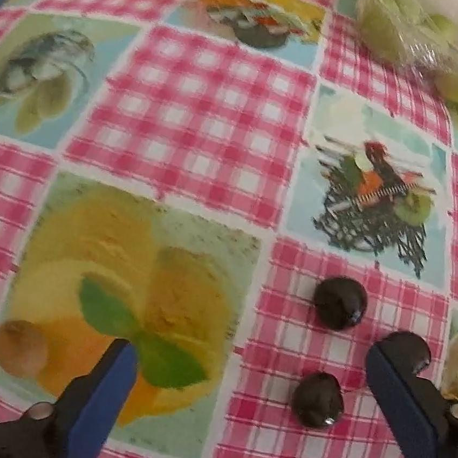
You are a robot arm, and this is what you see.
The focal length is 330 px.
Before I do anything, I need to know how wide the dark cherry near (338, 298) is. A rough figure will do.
1 in.
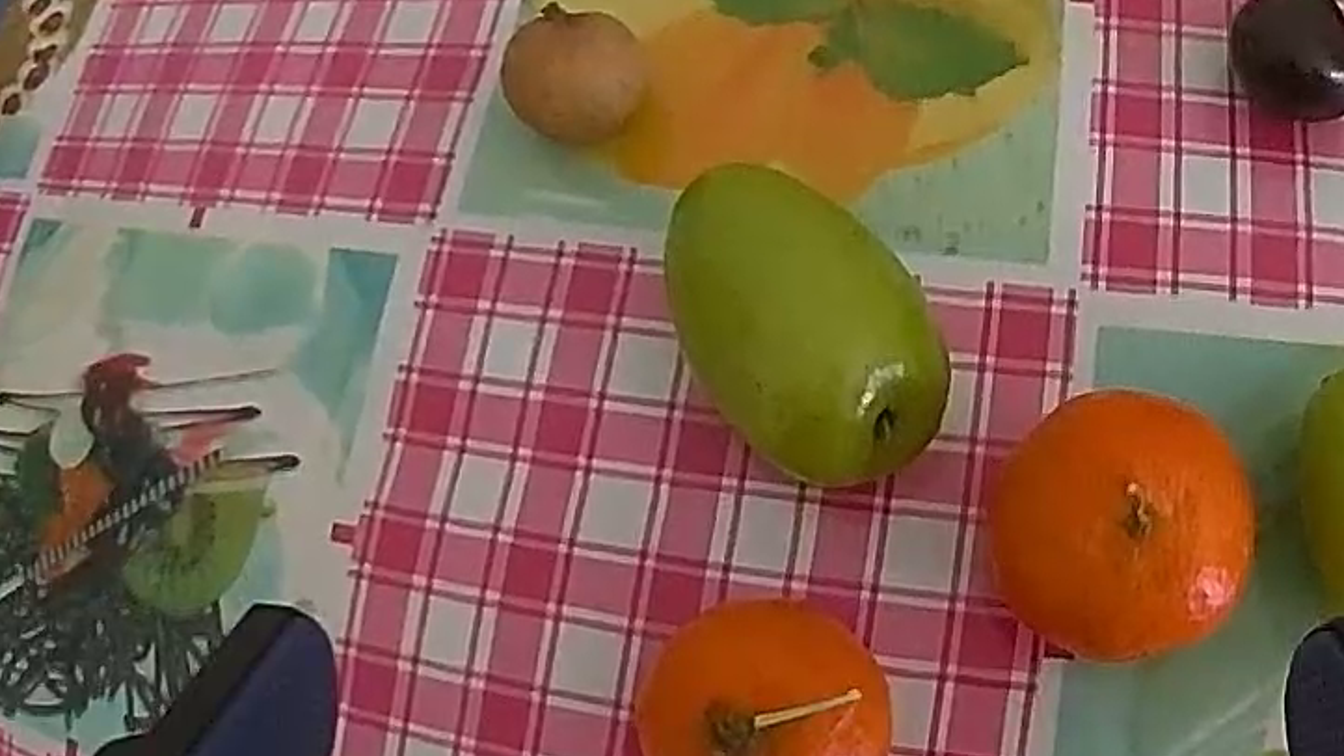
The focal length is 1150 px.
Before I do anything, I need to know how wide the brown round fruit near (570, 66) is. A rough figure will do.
1 in.
